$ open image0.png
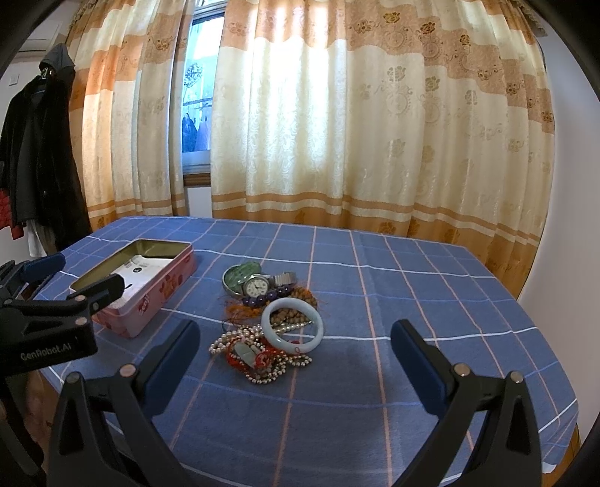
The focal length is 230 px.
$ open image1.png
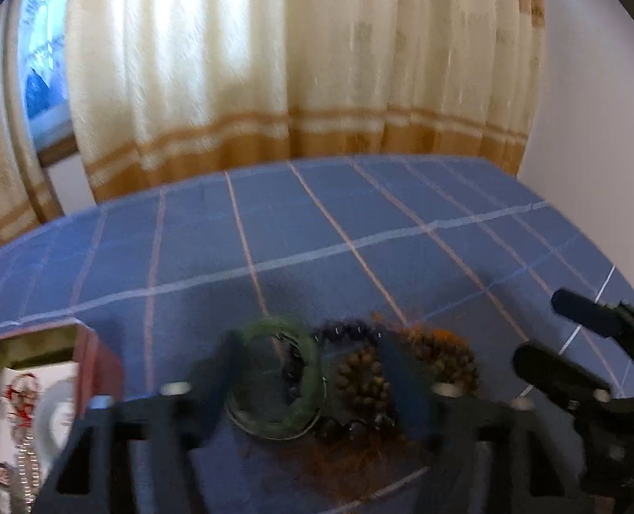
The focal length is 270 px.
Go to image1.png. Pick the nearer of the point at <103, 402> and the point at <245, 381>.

point at <103, 402>

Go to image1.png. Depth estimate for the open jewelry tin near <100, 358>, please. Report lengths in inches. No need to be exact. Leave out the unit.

5

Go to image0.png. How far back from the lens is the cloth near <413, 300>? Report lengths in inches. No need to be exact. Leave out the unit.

13

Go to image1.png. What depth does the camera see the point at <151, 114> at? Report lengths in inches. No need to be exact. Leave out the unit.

18

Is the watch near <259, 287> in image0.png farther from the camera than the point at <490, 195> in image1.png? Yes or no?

No

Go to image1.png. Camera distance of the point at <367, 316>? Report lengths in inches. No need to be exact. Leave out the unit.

7

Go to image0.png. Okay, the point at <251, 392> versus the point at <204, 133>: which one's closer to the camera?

point at <251, 392>

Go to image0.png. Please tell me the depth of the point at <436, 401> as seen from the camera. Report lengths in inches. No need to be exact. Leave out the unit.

2

